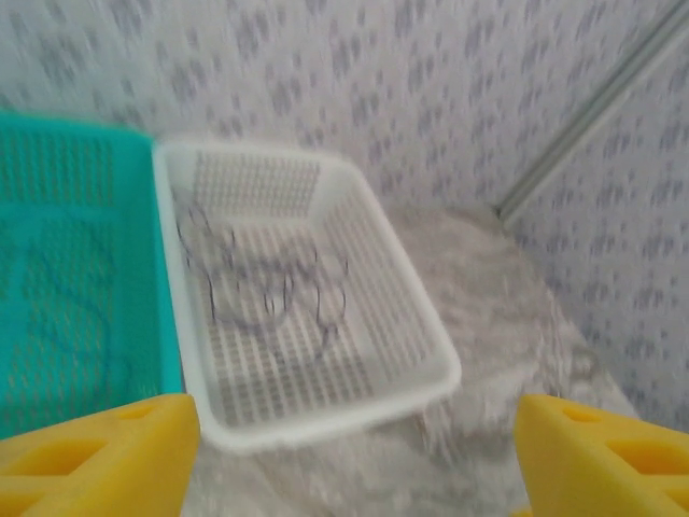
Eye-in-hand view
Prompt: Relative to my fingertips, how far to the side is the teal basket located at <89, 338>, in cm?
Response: Should be 25.5 centimeters left.

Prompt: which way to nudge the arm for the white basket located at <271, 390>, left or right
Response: My answer: left.

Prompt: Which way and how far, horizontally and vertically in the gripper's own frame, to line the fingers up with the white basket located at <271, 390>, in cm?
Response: The alignment correction needed for the white basket located at <271, 390> in the tool frame is 8.5 centimeters left and 23.9 centimeters down.

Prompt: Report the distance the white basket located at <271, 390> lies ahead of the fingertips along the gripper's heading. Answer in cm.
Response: Roughly 26.6 centimeters.

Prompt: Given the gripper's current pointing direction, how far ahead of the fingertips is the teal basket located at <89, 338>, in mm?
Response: The teal basket located at <89, 338> is 259 millimeters ahead.

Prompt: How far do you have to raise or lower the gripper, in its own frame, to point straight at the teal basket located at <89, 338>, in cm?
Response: The TCP, moving up or down in the gripper's own frame to center on the teal basket located at <89, 338>, needs to go 17.1 centimeters down.

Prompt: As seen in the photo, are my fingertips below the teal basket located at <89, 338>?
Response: Yes.

